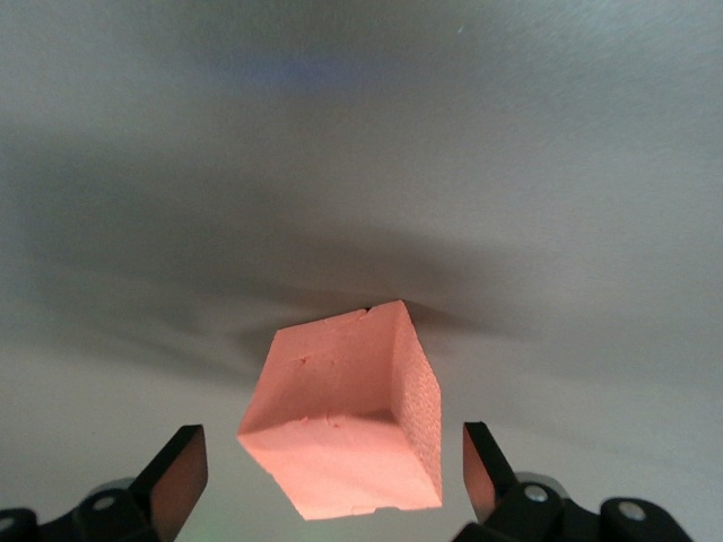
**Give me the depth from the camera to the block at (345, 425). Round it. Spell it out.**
fourteen centimetres

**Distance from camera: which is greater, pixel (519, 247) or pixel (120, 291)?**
pixel (120, 291)

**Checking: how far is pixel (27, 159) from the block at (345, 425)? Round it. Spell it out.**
sixteen centimetres

